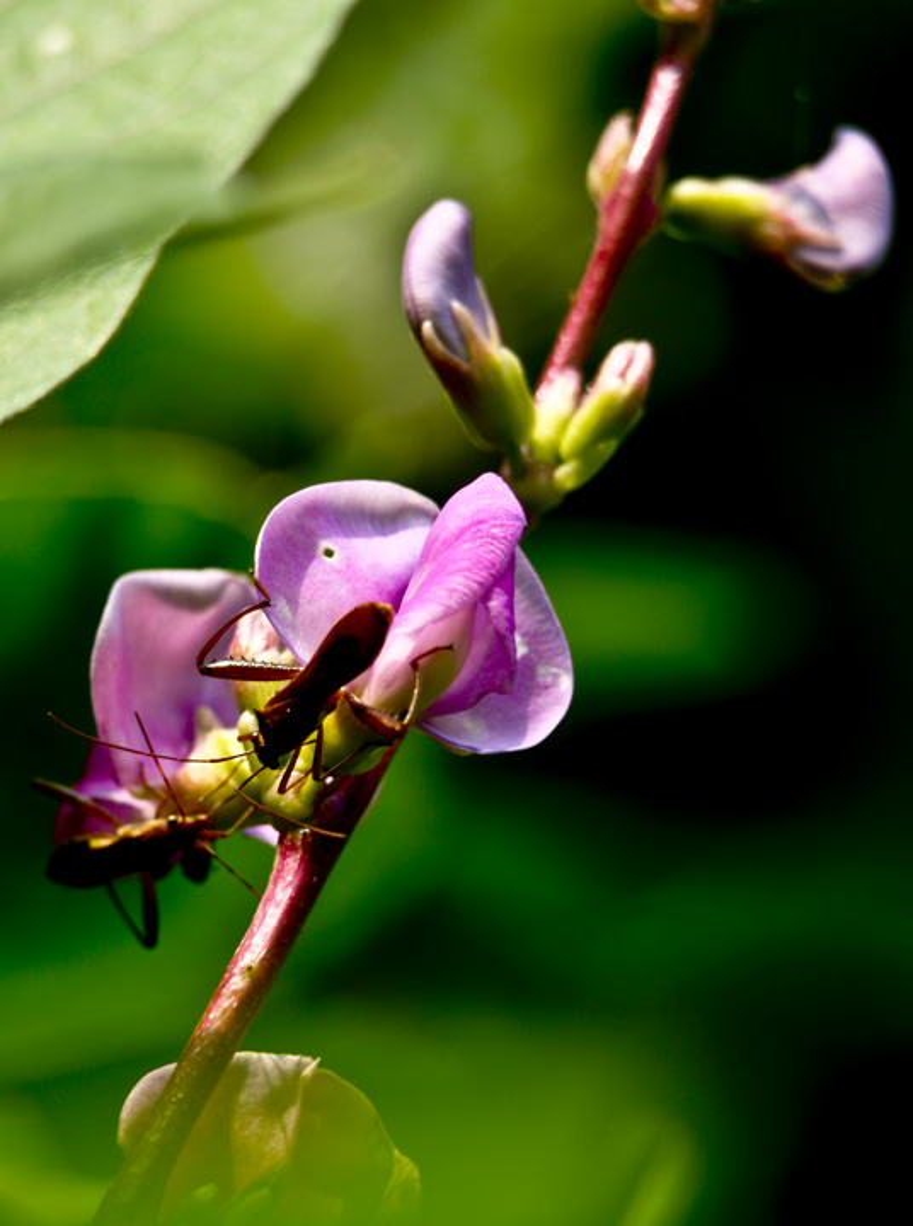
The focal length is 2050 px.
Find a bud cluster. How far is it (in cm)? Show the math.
Pixel: (496, 372)
Opposite edges: (448, 201), (578, 487)
Size in the image = √((578 − 448)² + (487 − 201)²) = 314 px
Actual size ≈ 1.9 cm
Depth = focal length × actual size ÷ size in the image = 2050 × 1.9 ÷ 314 = 12.4 cm
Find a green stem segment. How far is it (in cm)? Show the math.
Pixel: (235, 1005)
Opposite edges: (116, 1223), (375, 770)
Size in the image = √((375 − 116)² + (1223 − 770)²) = 522 px
Actual size ≈ 2.7 cm
Depth = focal length × actual size ÷ size in the image = 2050 × 2.7 ÷ 522 = 10.6 cm
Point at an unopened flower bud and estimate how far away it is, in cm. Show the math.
Pixel: (464, 329)
Opposite edges: (423, 217), (508, 452)
Size in the image = √((508 − 423)² + (452 − 217)²) = 250 px
Actual size ≈ 1.5 cm
Depth = focal length × actual size ÷ size in the image = 2050 × 1.5 ÷ 250 = 12.3 cm
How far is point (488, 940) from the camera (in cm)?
17.9
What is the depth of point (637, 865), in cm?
18.9
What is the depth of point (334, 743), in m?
0.112
